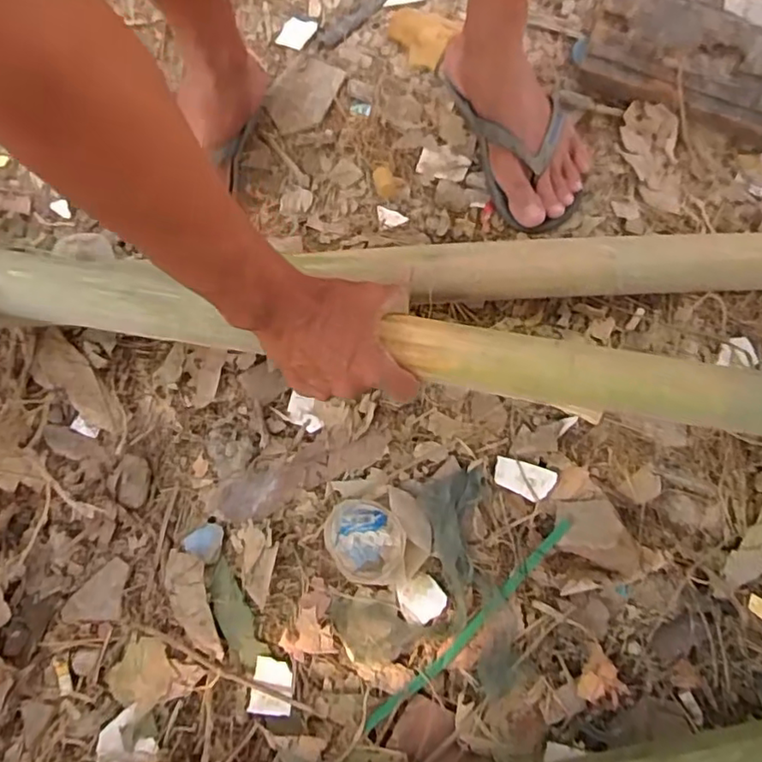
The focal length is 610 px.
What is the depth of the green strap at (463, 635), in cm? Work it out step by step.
Endpoints: (570, 524), (367, 733)
True size ≈ 24.6 cm
Apparent size = √((570 - 367)² + (733 - 524)²) = 291 px
Distance = focal length × true size / apparent size = 610 × 24.6 / 291 = 51.6 cm
